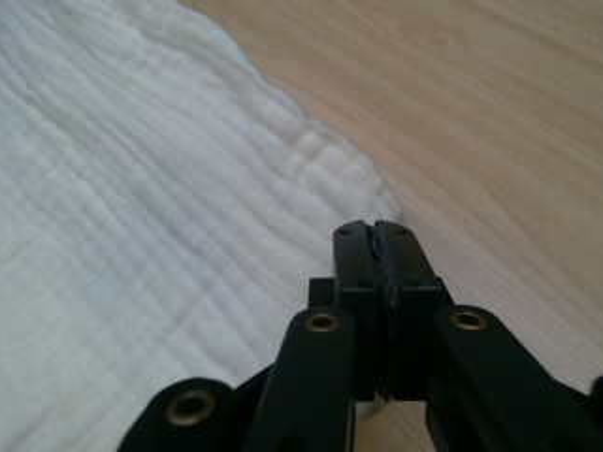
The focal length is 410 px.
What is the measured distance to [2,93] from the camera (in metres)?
0.221

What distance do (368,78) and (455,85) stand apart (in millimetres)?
43

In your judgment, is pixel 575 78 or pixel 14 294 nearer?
pixel 14 294

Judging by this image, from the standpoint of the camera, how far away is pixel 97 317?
0.159 m

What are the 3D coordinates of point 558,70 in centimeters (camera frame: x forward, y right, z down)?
(19.5, 13.0, -7.8)

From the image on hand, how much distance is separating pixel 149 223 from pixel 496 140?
15.5 centimetres

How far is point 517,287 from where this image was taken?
0.480 ft

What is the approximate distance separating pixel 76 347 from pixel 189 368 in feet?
0.169

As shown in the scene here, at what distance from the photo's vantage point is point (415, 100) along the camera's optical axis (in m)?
0.195

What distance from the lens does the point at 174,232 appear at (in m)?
0.170

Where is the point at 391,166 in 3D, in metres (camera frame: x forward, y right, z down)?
(0.178, 0.040, -0.026)

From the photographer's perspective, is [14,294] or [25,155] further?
[25,155]

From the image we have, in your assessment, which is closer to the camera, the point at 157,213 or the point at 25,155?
the point at 157,213

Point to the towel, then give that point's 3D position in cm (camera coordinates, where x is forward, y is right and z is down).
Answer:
[78, 189], at (18.7, -9.7, -1.6)

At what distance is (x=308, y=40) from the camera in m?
0.223

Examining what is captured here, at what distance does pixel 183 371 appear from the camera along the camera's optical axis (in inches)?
5.17

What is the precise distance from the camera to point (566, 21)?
211 mm

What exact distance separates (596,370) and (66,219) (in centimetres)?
21.1
